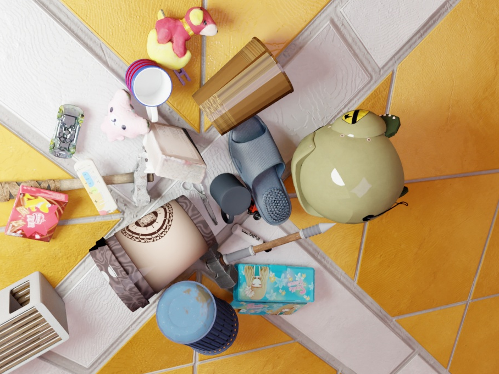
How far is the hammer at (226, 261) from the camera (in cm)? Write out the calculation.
Edges: (221, 288), (329, 223)
Actual span across the view ≈ 28.5 cm
Span in the image = sqrt((329 - 221)^2 + (288 - 223)^2) = 126 px
Focal length ≈ 500 px
Distance from the camera = focal length * actual span / span in the image = 500 * 28.5 / 126 = 113.1 cm
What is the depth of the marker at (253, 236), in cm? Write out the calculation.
Edges: (232, 226), (271, 250)
Actual span across the view ≈ 11.0 cm
Span in the image = sqrt((271 - 232)^2 + (250 - 226)^2) = 46 px
Distance from the camera = focal length * actual span / span in the image = 500 * 11.0 / 46 = 119.6 cm
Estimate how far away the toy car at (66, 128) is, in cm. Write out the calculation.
Edges: (73, 105), (60, 158)
Actual span across the view ≈ 10.4 cm
Span in the image = sqrt((73 - 60)^2 + (158 - 105)^2) = 55 px
Distance from the camera = focal length * actual span / span in the image = 500 * 10.4 / 55 = 94.5 cm
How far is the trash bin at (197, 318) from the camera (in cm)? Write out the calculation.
Edges: (161, 295), (231, 344)
Actual span across the view ≈ 19.2 cm
Span in the image = sqrt((231 - 161)^2 + (344 - 295)^2) = 85 px
Distance from the camera = focal length * actual span / span in the image = 500 * 19.2 / 85 = 112.9 cm
